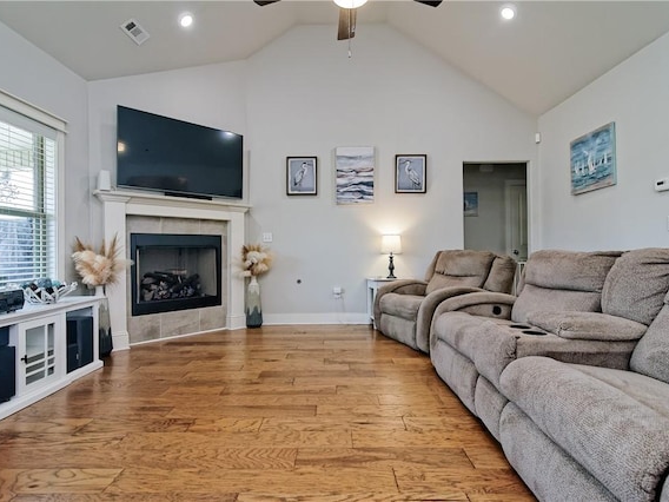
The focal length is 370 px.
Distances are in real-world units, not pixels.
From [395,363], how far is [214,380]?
146 centimetres

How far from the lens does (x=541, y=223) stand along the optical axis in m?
4.96

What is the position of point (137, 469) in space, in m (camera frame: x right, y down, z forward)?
(-0.86, 0.95, 1.61)

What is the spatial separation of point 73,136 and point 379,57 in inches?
147

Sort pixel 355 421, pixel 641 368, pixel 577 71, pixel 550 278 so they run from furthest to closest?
1. pixel 577 71
2. pixel 550 278
3. pixel 355 421
4. pixel 641 368

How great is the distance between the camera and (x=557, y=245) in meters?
4.64

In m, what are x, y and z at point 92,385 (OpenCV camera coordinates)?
(-1.74, 0.97, 2.65)

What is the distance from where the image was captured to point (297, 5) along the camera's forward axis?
15.1ft

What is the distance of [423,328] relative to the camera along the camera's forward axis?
3291mm

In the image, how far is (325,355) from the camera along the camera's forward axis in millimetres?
3415

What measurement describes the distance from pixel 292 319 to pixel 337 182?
1.92 meters

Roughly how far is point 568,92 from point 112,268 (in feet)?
17.1

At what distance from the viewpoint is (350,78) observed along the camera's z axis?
16.4ft

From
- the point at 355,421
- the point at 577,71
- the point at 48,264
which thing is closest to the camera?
the point at 355,421

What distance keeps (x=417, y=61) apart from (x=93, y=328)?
4825 millimetres

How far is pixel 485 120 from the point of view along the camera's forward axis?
499 centimetres

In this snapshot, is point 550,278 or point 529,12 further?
point 529,12

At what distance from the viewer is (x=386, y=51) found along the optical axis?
4.98 meters

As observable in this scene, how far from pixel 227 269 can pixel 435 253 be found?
2703 mm

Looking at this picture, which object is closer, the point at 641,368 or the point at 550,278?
the point at 641,368

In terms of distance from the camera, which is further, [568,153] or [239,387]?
[568,153]

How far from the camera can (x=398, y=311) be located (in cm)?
385

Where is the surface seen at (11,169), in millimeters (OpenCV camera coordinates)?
(-2497, -632, 2832)
